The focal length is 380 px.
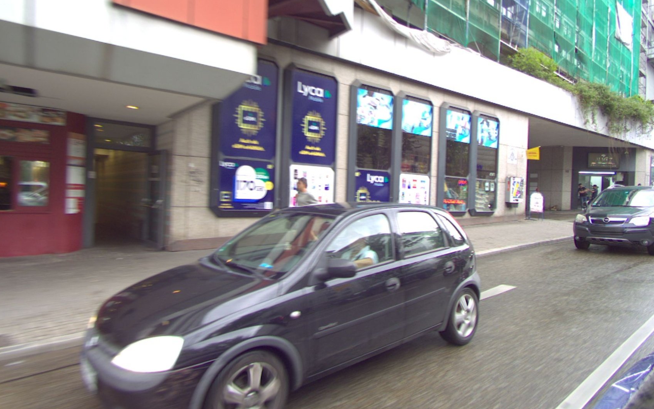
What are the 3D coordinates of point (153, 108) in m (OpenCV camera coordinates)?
(-3.41, -1.82, 7.41)

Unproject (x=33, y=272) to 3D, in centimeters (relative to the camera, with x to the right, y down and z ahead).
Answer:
(-479, 106, 614)

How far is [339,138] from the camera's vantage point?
1094 centimetres

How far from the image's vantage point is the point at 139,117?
8.44 m

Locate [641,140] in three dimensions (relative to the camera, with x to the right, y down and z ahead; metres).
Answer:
(19.27, -3.77, 24.09)

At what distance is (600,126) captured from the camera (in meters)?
20.6

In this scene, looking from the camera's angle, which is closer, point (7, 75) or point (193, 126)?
point (7, 75)

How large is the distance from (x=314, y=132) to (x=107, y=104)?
16.3ft

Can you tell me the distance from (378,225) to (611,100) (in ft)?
73.9

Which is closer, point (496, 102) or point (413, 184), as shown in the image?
point (413, 184)

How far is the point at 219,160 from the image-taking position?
28.5ft

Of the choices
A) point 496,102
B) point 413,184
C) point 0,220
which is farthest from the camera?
point 496,102

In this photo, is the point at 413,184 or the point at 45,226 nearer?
the point at 45,226

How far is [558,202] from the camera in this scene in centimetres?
2667

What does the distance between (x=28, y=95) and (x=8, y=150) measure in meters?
1.30

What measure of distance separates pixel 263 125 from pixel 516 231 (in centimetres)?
941

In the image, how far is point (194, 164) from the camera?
8.58 m

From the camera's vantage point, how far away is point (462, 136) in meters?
14.0

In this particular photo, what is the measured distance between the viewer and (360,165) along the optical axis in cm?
1132

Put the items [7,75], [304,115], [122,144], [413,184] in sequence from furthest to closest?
1. [413,184]
2. [304,115]
3. [122,144]
4. [7,75]

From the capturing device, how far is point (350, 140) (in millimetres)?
11102

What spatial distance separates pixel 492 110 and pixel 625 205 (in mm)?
6458

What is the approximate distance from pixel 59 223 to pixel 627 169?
32.0m
